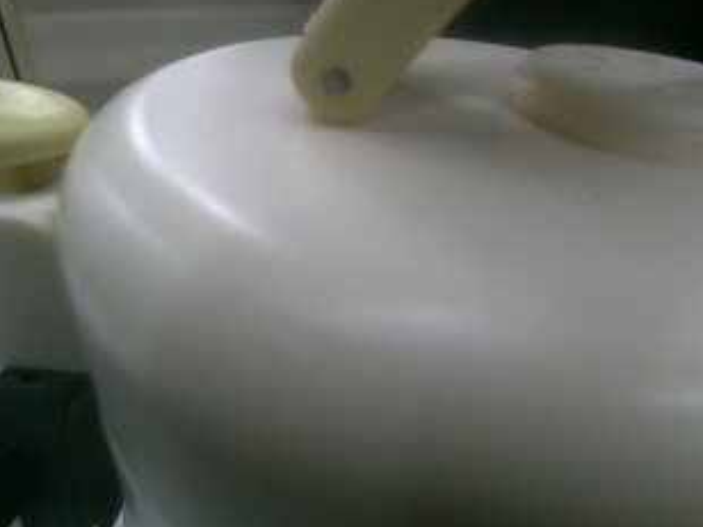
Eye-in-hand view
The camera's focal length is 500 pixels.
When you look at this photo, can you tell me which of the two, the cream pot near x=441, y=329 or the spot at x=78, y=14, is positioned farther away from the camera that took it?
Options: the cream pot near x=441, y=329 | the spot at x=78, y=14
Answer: the spot at x=78, y=14
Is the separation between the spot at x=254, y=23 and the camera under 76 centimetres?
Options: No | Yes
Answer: No
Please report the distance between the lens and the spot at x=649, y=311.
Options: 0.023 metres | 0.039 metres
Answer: 0.039 metres
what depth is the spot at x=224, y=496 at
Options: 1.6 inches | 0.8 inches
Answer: 1.6 inches
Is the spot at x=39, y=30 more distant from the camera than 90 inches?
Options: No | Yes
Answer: No
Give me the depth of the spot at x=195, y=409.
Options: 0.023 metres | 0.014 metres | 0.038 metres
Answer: 0.038 metres
